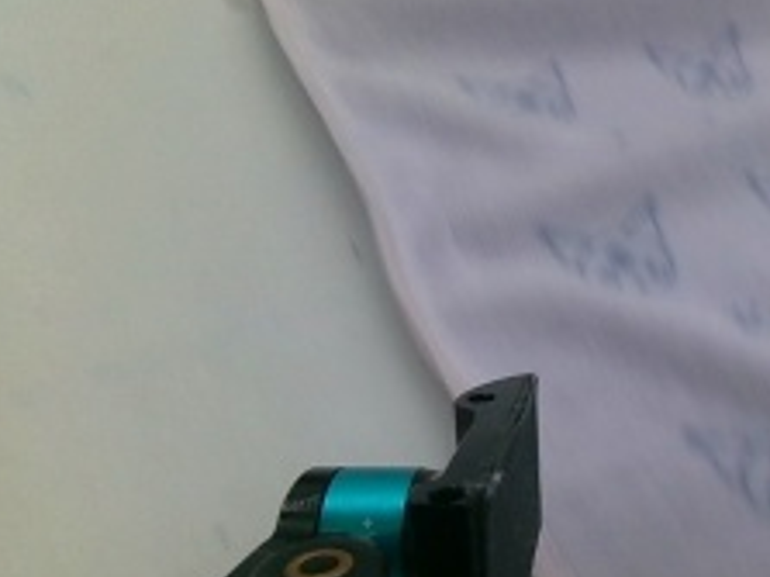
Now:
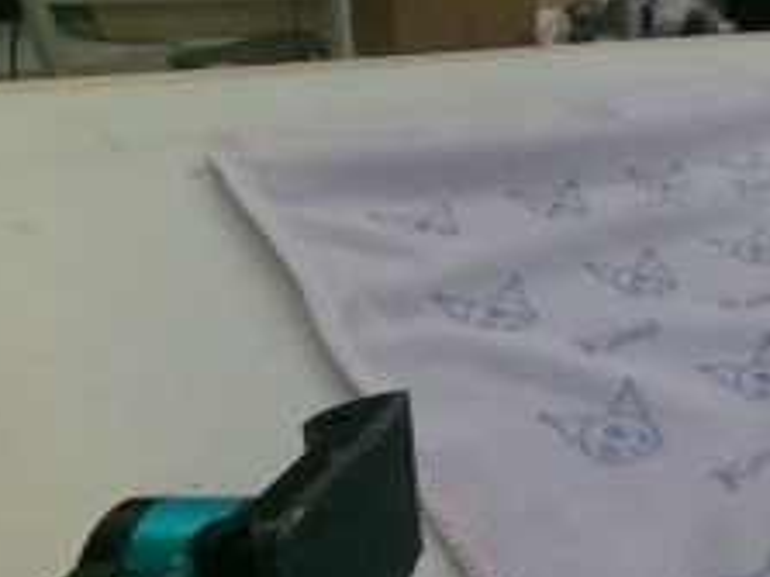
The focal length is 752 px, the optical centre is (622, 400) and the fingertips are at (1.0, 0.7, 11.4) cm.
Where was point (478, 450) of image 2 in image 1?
[602, 496]
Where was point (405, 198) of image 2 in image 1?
[504, 53]
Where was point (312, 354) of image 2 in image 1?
[378, 315]
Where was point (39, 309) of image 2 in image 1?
[35, 226]
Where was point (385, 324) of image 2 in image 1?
[473, 271]
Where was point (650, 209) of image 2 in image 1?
out of view
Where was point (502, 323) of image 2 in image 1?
[629, 275]
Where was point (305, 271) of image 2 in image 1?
[371, 176]
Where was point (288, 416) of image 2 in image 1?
[344, 415]
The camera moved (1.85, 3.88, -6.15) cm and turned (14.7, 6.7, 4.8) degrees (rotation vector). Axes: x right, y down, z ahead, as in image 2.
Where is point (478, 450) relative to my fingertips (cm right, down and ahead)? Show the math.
In image 1: (602, 496)
Lens distortion: small
Without the rotation = (602, 496) rotated by (-14.7, -6.7, -4.8) degrees = (526, 711)
Shift in y = 711 − 450 = 261 px
Pixels from centre = 711 − 400 = 311 px
Depth = (focal length × move down − pixels from centre × move ahead) ÷ shift = (752 × 3.88 − 311 × (-6.15)) ÷ 261 = (2917.76 − (-1912.65)) ÷ 261 = 4830.41 ÷ 261 = 18.5 cm
Right of the camera = (x − centre x) × depth ÷ focal length = (478 − 622) × 18.5 ÷ 752 = -3.5 cm
Down from the camera = (y − centre y) × depth ÷ focal length = (450 − 400) × 18.5 ÷ 752 = 1.2 cm
From the fingertips = (right, down, depth) − fingertips = (-3.5, 1.2, 18.5) − (1.0, 0.7, 11.4) = (-4.5, 0.5, 7.1) cm
If I closed now, would that point be between the fingertips? no
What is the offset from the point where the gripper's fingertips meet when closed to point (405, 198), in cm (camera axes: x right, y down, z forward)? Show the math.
In image 1: (504, 53)
Lens distortion: small
Without the rotation = (504, 53) rotated by (-14.7, -6.7, -4.8) degrees = (405, 274)
Shift in y = 274 − 198 = 76 px
Pixels from centre = 274 − 400 = -126 px
Depth = (focal length × move down − pixels from centre × move ahead) ÷ shift = (752 × 3.88 − (-126) × (-6.15)) ÷ 76 = (2917.76 − 774.9) ÷ 76 = 2142.86 ÷ 76 = 28.2 cm
Right of the camera = (x − centre x) × depth ÷ focal length = (405 − 622) × 28.2 ÷ 752 = -8.1 cm
Down from the camera = (y − centre y) × depth ÷ focal length = (198 − 400) × 28.2 ÷ 752 = -7.6 cm
From the fingertips = (right, down, depth) − fingertips = (-8.1, -7.6, 28.2) − (1.0, 0.7, 11.4) = (-9.1, -8.3, 16.8) cm
If I closed now, would that point be between the fingertips? no
